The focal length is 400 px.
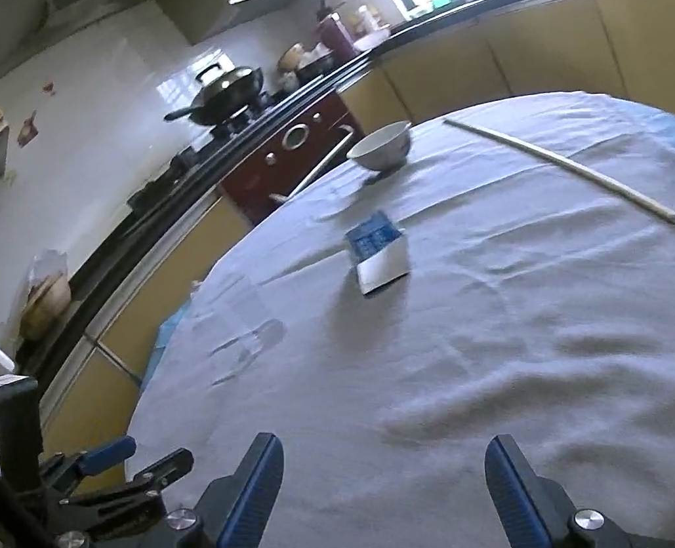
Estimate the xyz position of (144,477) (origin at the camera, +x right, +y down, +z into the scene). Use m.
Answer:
(-0.128, 0.124, 0.213)

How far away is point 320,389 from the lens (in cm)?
34.6

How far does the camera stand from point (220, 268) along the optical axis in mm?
795

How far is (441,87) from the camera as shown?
140.8 cm

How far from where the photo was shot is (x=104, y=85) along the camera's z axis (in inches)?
46.70

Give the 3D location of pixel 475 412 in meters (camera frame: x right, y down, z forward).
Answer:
(0.088, 0.088, 0.237)

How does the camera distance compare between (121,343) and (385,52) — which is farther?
(385,52)

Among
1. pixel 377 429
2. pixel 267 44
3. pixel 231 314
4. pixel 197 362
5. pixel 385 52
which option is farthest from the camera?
pixel 267 44

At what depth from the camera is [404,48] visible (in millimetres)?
1369

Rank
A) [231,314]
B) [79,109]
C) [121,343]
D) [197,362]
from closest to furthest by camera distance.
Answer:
[197,362]
[231,314]
[121,343]
[79,109]

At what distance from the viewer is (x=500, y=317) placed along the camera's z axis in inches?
11.31

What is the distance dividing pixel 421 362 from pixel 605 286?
15.4 cm

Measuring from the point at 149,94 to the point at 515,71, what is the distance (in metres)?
1.342

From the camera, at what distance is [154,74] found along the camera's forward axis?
1346mm

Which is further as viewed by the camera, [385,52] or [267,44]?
[267,44]

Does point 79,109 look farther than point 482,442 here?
Yes

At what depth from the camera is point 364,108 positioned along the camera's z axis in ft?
4.379

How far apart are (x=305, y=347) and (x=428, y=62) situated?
1.352m

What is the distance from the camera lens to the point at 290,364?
404 millimetres

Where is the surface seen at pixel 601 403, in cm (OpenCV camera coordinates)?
(15.0, 7.0, 18.6)

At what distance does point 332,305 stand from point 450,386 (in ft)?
0.653

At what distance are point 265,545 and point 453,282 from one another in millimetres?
272

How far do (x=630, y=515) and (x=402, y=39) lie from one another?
158.9 centimetres
